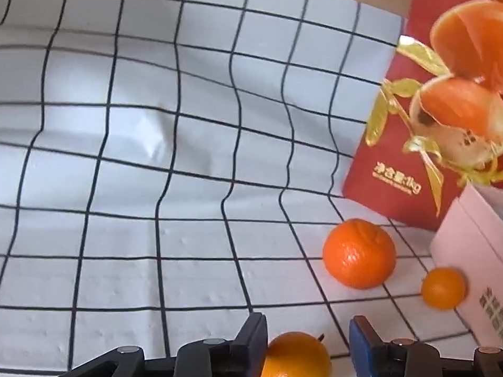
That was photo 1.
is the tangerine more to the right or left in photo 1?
right
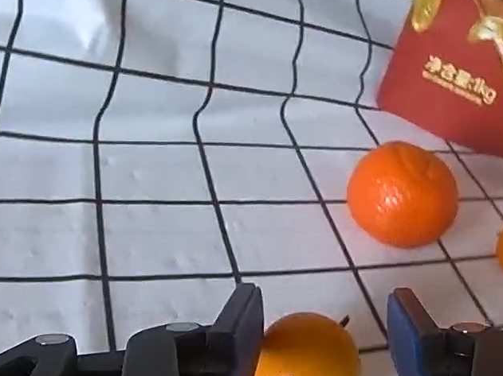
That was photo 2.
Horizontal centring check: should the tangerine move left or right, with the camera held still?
left
